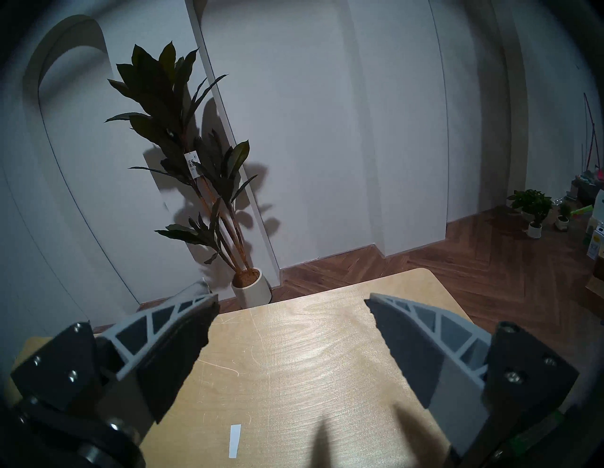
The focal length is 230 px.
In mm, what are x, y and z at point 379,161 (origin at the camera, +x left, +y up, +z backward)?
(-493, 423, -1344)

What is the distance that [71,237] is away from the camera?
1398 millimetres

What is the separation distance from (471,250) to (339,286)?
95.5 centimetres

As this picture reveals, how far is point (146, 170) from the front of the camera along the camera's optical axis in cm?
140.1

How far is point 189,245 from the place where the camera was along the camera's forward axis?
1469 millimetres

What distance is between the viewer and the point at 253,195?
157.5 centimetres

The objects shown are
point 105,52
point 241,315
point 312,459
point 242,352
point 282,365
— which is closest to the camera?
point 312,459

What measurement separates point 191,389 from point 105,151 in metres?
1.667

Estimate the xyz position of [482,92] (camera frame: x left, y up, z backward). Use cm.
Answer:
(-134.1, 101.4, -136.5)

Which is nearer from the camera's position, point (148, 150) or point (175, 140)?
point (175, 140)

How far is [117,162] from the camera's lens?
1.354m

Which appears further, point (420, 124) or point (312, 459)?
point (420, 124)

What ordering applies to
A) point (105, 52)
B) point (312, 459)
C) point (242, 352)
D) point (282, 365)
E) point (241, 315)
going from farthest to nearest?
point (105, 52) > point (241, 315) > point (242, 352) > point (282, 365) > point (312, 459)

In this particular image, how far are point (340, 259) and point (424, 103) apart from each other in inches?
46.24

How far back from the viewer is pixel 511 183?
5.444ft

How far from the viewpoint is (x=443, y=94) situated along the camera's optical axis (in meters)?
1.194

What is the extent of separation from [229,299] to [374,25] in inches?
75.51

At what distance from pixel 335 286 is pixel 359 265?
271 millimetres

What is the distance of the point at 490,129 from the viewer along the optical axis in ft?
4.884

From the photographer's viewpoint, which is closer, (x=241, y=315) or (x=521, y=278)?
(x=241, y=315)

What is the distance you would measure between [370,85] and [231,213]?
3.463 ft

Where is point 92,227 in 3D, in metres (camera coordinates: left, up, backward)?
(1.555, 0.039, -1.528)

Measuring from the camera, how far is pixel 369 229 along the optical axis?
5.780 ft
